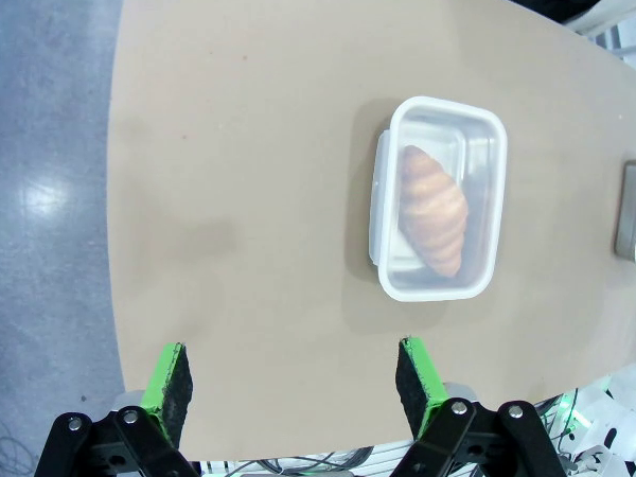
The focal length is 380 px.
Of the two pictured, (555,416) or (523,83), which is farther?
(555,416)

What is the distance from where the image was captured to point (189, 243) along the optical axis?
366 mm

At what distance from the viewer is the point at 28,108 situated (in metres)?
1.02

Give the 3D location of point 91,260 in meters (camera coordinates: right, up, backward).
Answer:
(-0.772, -0.070, -1.159)

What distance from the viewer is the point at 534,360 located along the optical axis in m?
0.51

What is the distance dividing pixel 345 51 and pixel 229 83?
12.3cm

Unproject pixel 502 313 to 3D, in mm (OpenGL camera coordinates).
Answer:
(251, -100, -475)

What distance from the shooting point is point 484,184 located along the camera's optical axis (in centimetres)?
40.5

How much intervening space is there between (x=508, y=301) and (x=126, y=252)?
1.544 ft

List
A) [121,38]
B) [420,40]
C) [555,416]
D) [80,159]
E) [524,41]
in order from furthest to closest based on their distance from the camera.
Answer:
[80,159], [555,416], [524,41], [420,40], [121,38]

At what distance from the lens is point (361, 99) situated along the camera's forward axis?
1.250ft

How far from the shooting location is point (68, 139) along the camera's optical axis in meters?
1.08

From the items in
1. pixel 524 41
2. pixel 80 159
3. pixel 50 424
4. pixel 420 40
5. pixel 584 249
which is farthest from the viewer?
pixel 50 424

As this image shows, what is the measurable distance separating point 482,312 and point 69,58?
55.42 inches

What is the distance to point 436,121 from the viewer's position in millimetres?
403

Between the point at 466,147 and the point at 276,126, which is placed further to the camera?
the point at 466,147

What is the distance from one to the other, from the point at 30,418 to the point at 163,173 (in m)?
1.56

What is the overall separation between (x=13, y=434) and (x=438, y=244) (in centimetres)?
185.4

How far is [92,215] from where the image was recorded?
3.742 ft

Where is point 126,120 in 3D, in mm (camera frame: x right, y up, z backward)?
(-185, 116, -331)

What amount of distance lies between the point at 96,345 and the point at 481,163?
135.3 cm

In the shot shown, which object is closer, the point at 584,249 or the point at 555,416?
the point at 584,249

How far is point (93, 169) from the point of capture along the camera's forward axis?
1120 millimetres
